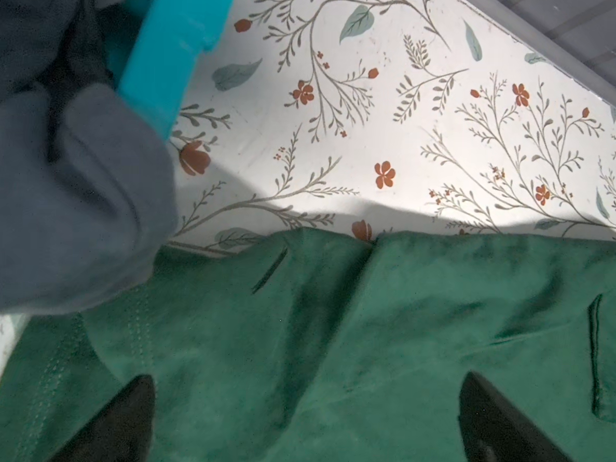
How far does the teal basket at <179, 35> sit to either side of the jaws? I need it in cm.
2.9 centimetres to the left

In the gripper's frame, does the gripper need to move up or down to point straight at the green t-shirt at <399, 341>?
down

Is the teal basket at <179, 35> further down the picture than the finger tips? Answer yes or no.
no

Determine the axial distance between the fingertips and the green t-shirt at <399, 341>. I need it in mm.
about 83 millimetres

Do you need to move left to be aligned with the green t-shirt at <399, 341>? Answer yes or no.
no

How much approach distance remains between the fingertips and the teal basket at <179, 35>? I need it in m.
about 0.029 metres

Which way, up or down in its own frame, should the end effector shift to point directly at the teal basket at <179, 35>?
up

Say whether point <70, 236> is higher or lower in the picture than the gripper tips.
higher

